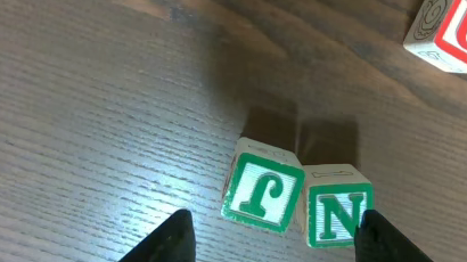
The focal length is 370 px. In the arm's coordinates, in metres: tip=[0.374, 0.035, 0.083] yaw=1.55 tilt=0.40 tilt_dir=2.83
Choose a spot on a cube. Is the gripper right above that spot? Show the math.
Cube: at (263, 185)
Spot straight below the gripper: (252, 170)
Gap right in the picture ≈ 0.005 m
Gap up in the picture ≈ -0.007 m
Picture right, in the arm's axes = (cos(yaw), sin(yaw)) = (cos(1.55), sin(1.55)) = (0.021, 1.000)
Picture up, in the arm's axes = (-sin(yaw), cos(yaw)) = (-1.000, 0.021)
Move = gap right × picture right + gap up × picture up = 0.005 × (0.021, 1.000) + (-0.007) × (-1.000, 0.021) = (0.007, 0.005) m
Goal = tip + move = (0.374, 0.035) + (0.007, 0.005) = (0.381, 0.040) m
Distance to move = √(0.007² + 0.005²) = 0.009 m
Lined up (within 0.02 m)? 0.009 < 0.02, so yes
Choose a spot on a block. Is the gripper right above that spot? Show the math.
Block: at (464, 24)
Spot straight below the gripper: (252, 170)
Gap right in the picture ≈ 0.092 m
Gap up in the picture ≈ 0.063 m
Picture right, in the arm's axes = (cos(yaw), sin(yaw)) = (cos(1.55), sin(1.55)) = (0.021, 1.000)
Picture up, in the arm's axes = (-sin(yaw), cos(yaw)) = (-1.000, 0.021)
Move = gap right × picture right + gap up × picture up = 0.092 × (0.021, 1.000) + 0.063 × (-1.000, 0.021) = (-0.061, 0.093) m
Goal = tip + move = (0.374, 0.035) + (-0.061, 0.093) = (0.313, 0.128) m
Distance to move = √((-0.061)² + 0.093²) = 0.111 m
Lined up (within 0.02 m)? 0.111 ≥ 0.02, so no
